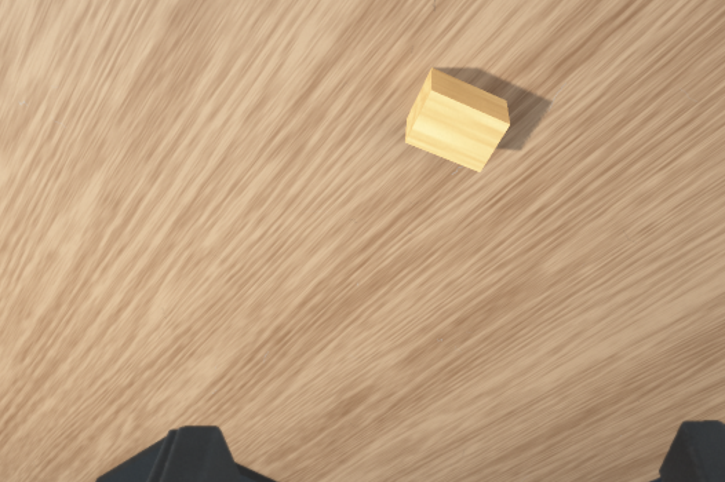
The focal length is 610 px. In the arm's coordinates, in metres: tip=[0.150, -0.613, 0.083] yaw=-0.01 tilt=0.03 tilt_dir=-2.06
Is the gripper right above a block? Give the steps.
Block: at (456, 120)
Spot straight below the gripper: (445, 111)
Gap right in the picture: about 0.004 m
Gap up in the picture: about -0.004 m
Picture right, in the arm's axes = (cos(yaw), sin(yaw)) = (cos(-0.01), sin(-0.01)) = (1.000, -0.010)
Picture up, in the arm's axes = (-sin(yaw), cos(yaw)) = (0.010, 1.000)
Move = gap right * picture right + gap up * picture up = 0.004 * (1.000, -0.010) + (-0.004) * (0.010, 1.000) = (0.004, -0.004) m
New position = tip + move = (0.150, -0.613) + (0.004, -0.004) = (0.154, -0.617) m
Length of the move = sqrt(0.004^2 + (-0.004)^2) = 0.006 m
Lined up (within 0.02 m)? 0.006 < 0.02, so yes
